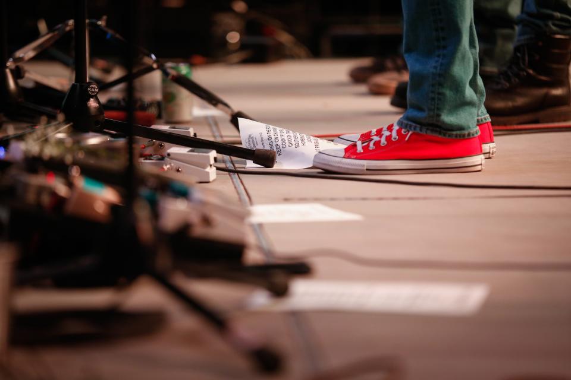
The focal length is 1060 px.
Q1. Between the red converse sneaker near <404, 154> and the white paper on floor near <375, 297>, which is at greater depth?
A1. The red converse sneaker is the farther one.

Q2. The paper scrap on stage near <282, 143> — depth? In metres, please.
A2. It's 1.835 m away.

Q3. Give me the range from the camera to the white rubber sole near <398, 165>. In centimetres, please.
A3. It's 175.2 cm away.

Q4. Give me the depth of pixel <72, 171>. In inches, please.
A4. Around 48.5 in.

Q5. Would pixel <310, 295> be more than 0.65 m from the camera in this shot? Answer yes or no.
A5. Yes

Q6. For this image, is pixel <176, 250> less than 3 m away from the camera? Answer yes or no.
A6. Yes

